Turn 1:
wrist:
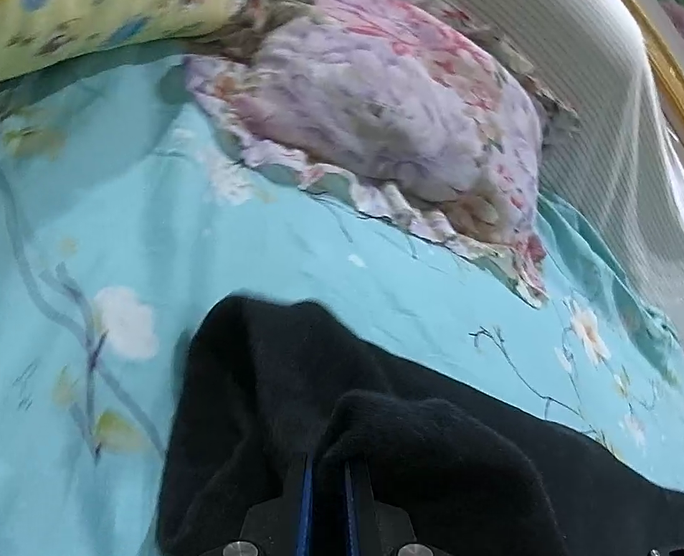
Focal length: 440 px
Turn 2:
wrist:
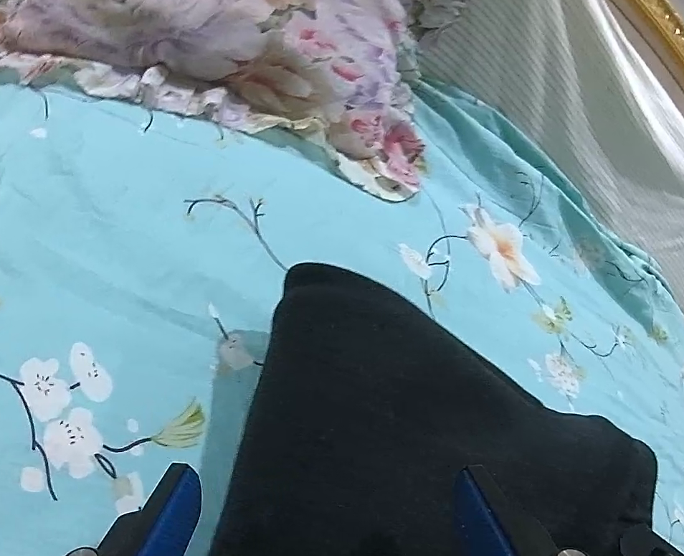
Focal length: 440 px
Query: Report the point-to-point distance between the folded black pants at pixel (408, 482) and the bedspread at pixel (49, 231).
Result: 20.9 cm
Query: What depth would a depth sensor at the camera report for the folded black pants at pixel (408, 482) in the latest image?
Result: 14.8 cm
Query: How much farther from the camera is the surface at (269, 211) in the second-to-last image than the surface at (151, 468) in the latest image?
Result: 12.4 cm
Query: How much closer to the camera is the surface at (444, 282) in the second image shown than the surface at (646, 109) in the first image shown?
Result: 17.0 cm
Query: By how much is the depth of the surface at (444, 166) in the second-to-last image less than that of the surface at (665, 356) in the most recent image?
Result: 21.1 cm
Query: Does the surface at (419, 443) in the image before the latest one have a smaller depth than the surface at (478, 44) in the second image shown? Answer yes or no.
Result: yes
